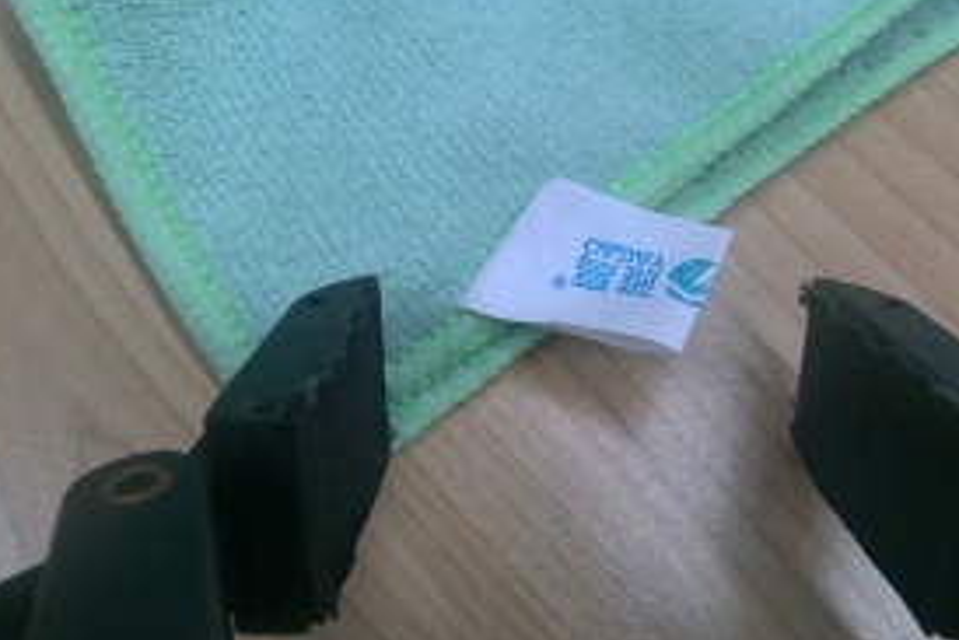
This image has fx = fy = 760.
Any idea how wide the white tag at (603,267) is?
1.9 cm
